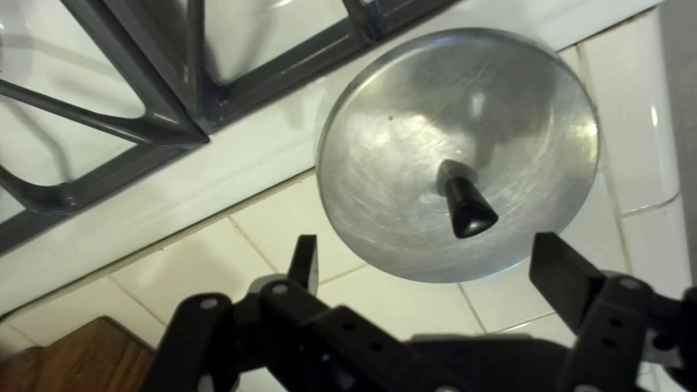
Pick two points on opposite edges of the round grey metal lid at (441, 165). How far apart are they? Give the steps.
Real span: about 14.8 cm
Endpoints: (345, 242), (567, 66)
Span in pixels = sqrt((567 - 345)^2 + (242 - 66)^2) = 283 px
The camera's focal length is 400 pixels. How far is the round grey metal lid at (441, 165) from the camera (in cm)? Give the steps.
Distance from the camera = focal length * real span / span in pixels = 400 * 14.8 / 283 = 20.9 cm
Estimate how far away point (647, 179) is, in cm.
24.5
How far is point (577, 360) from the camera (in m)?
0.078
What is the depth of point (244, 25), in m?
0.227
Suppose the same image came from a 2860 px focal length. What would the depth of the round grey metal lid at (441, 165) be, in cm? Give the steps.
Distance from the camera = focal length * real span / span in pixels = 2860 * 14.8 / 283 = 149.6 cm
